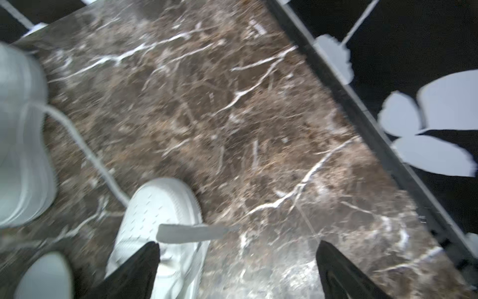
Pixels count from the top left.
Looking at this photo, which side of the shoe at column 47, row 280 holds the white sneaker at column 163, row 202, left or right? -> right
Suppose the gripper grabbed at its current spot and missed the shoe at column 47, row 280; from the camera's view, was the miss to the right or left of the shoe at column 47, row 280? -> right
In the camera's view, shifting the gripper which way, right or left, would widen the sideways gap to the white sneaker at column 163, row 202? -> right
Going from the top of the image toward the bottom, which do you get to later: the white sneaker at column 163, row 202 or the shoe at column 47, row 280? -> the shoe
